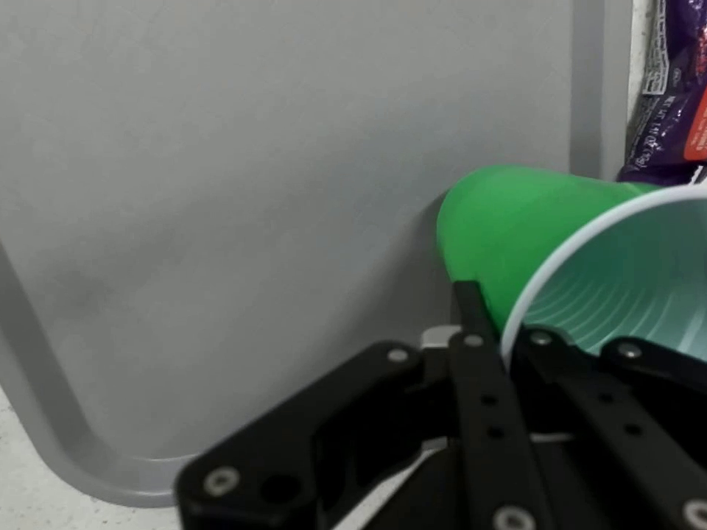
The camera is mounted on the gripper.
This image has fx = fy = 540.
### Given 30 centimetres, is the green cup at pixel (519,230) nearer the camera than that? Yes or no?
yes

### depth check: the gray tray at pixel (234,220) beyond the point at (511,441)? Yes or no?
yes

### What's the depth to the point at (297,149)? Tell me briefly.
Estimated at 24.3 centimetres.

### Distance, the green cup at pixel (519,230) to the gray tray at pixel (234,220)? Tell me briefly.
They're about 14.6 centimetres apart.

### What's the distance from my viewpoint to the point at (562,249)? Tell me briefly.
The camera is 12.4 centimetres from the point at (562,249).

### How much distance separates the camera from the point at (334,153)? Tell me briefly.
It's roughly 24.5 centimetres from the lens.

